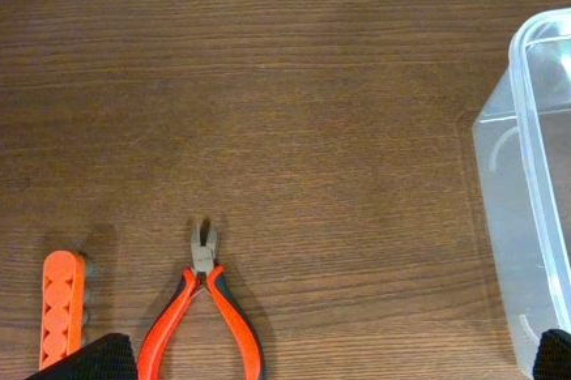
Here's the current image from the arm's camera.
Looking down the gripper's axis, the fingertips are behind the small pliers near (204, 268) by 5.6 inches.
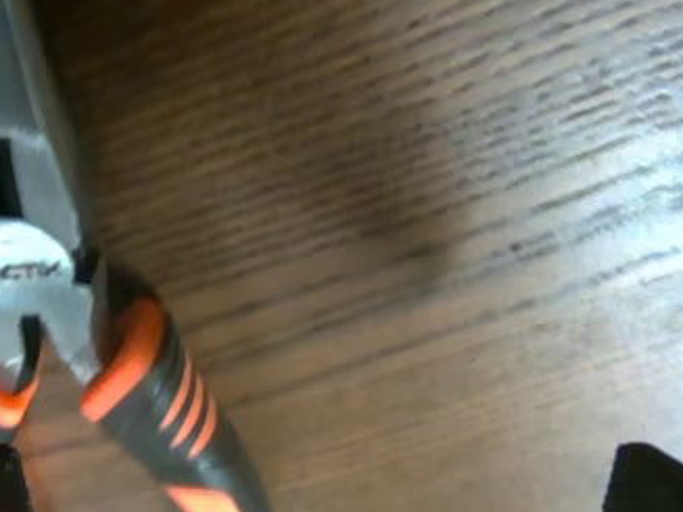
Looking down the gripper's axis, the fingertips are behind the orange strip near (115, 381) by 0.4 inches.
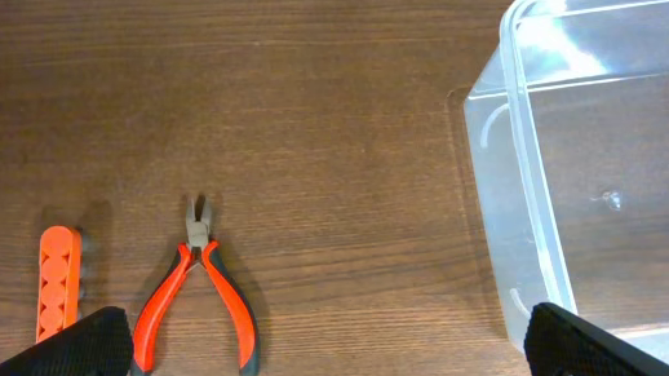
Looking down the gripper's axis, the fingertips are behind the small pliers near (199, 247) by 5.6 inches.
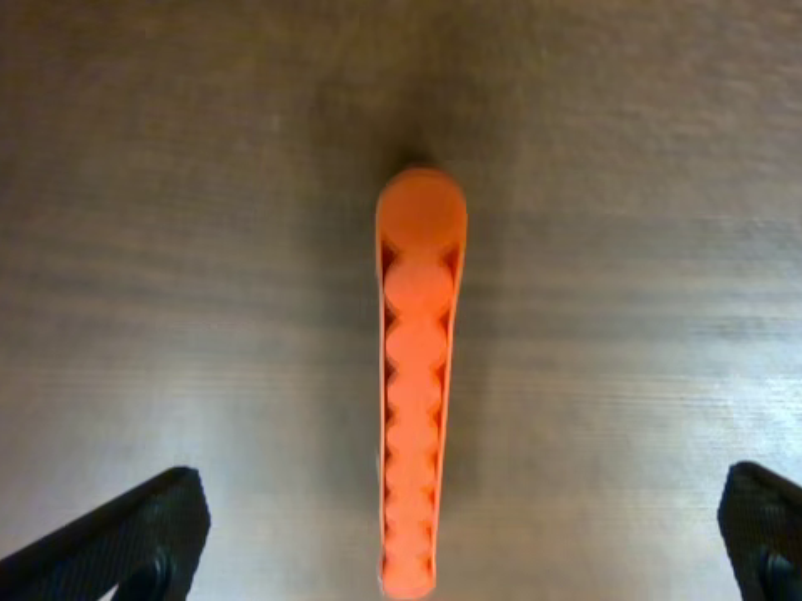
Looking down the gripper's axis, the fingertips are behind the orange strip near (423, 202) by 1.3 inches.
